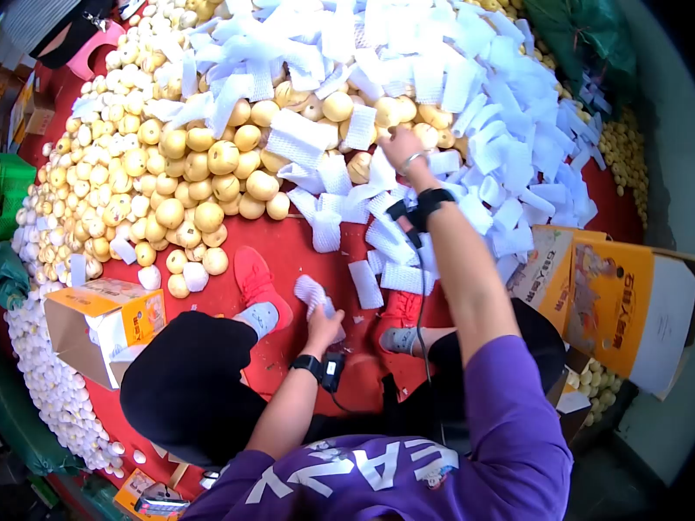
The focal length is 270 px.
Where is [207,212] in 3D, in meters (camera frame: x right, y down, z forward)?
(-0.306, -0.107, 0.525)

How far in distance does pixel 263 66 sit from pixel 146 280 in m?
0.629

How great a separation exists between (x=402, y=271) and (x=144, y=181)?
68.4cm

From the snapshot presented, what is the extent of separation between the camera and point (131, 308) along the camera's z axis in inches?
19.37

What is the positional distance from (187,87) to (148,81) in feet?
0.872

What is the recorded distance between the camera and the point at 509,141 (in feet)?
1.609

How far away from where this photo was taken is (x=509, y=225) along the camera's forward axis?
59.1 cm

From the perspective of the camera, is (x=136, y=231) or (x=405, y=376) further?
(x=405, y=376)

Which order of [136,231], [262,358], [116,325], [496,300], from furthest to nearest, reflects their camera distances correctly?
[262,358]
[136,231]
[116,325]
[496,300]

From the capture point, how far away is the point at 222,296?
0.653 metres

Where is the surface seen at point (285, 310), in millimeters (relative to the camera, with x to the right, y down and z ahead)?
(-148, 120, 624)

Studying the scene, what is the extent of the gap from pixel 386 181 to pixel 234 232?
394 mm

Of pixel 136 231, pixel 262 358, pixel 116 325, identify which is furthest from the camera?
pixel 262 358

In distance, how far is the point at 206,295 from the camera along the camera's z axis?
0.644 metres

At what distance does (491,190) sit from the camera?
55.8 centimetres

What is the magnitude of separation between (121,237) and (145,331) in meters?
0.289

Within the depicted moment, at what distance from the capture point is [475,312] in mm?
282

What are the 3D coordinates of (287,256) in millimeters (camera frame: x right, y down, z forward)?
(-151, -9, 657)

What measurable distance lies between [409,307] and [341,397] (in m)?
0.259

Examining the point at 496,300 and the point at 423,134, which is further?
the point at 423,134

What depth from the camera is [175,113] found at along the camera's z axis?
1.393 ft

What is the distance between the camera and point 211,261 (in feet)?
1.977

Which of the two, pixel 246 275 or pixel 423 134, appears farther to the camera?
pixel 246 275
